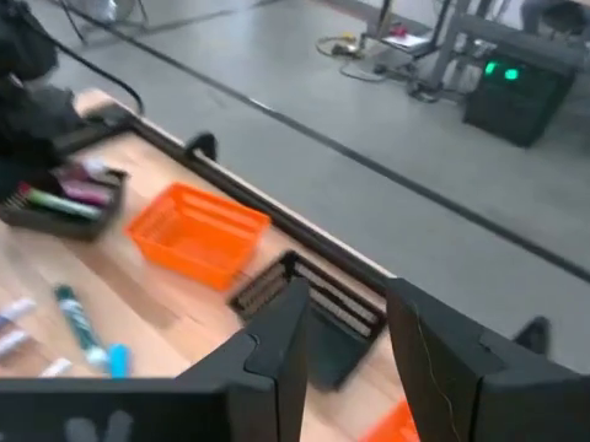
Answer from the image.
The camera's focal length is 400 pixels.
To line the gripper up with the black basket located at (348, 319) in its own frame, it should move 3.6cm to the right and 22.8cm down.
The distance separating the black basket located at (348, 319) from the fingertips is 39.5cm.
